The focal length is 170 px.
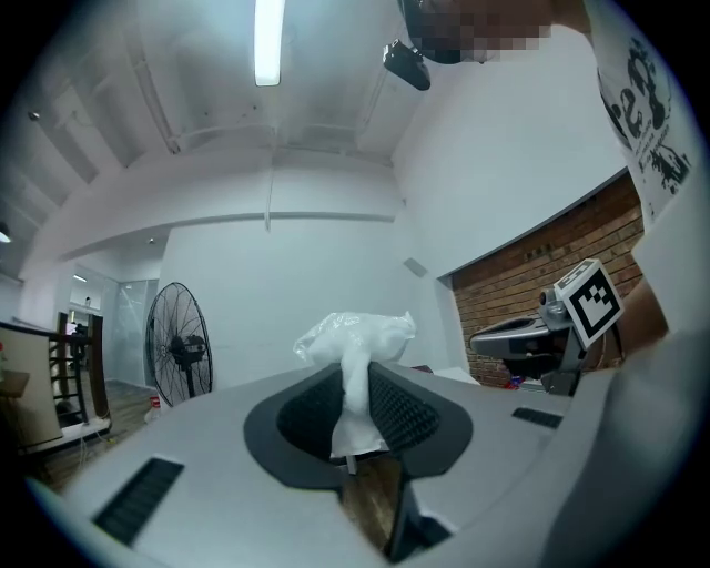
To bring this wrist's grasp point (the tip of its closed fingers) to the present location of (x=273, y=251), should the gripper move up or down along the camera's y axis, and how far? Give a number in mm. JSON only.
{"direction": "up", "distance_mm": 346}

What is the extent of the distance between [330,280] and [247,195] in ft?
4.24

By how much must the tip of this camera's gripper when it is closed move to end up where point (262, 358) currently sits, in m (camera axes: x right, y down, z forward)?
(-0.744, 0.552, 1.057)

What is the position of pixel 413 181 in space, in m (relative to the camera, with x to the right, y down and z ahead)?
(0.724, -1.268, 1.846)

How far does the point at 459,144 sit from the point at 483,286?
129.9 cm

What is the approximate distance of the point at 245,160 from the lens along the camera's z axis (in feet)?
5.38

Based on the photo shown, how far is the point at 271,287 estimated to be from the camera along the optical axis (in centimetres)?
135.0

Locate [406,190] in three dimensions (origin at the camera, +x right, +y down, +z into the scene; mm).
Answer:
(681, -1230, 2009)

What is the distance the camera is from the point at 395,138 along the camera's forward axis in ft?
6.04

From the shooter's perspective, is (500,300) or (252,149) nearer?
(500,300)

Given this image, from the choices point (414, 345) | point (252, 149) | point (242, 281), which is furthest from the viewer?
point (252, 149)

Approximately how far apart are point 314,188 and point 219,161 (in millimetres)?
1437

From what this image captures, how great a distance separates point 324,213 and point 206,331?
1547 mm

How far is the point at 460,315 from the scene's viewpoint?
58.28 inches

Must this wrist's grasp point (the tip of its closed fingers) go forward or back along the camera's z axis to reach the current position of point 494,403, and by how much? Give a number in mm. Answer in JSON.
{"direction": "back", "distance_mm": 62}

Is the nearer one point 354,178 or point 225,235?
point 225,235

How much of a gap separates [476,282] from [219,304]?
7.380 feet

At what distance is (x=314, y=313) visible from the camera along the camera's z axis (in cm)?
137.3

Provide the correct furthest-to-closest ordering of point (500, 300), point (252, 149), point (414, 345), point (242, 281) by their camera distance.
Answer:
point (252, 149), point (414, 345), point (242, 281), point (500, 300)

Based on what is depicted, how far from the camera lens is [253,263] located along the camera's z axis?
1372 millimetres

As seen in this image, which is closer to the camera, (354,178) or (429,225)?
(429,225)

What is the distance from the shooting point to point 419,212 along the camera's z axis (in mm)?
1799

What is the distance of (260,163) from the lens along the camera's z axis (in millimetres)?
1668

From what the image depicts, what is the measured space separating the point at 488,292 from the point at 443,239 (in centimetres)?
64.7

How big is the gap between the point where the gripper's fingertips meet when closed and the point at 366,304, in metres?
1.40

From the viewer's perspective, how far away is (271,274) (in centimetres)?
138.3

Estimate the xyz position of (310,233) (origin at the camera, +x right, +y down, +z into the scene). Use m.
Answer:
(-0.444, -0.488, 1.589)
